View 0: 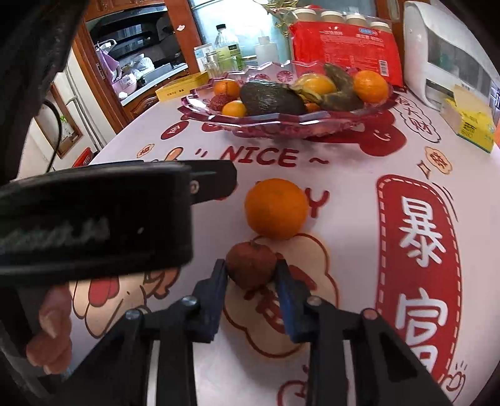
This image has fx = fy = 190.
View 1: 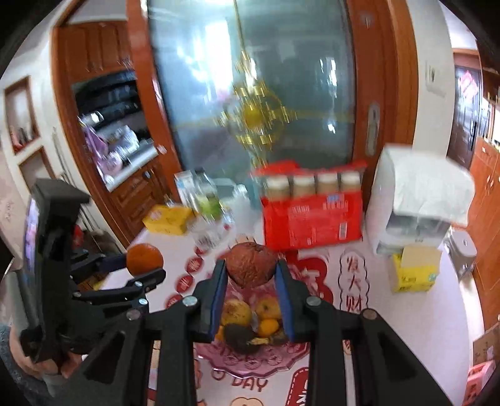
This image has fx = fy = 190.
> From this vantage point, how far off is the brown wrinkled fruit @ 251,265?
About 11.1 centimeters
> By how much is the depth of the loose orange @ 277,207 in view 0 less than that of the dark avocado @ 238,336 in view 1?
17.7 centimeters
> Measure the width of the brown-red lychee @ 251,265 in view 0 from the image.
About 3.3 centimeters
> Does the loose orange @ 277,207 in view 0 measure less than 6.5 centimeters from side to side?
Yes
